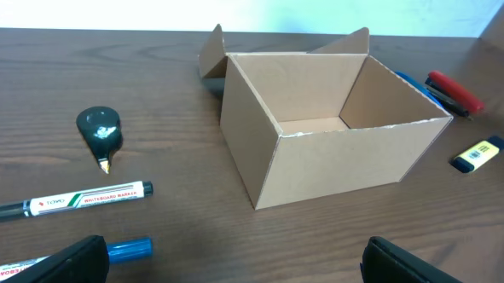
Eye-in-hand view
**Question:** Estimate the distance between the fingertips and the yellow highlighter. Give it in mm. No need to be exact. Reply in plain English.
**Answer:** The separation between the fingertips and the yellow highlighter measures 407 mm.

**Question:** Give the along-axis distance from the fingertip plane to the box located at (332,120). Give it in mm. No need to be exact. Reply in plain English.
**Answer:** The axial distance from the jaws to the box is 319 mm.

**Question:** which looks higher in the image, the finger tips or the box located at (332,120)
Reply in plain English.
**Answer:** The box located at (332,120) is higher in the image.

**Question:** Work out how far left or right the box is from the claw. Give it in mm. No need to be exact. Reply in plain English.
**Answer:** To line the gripper up with the box, it needs to move 146 mm right.

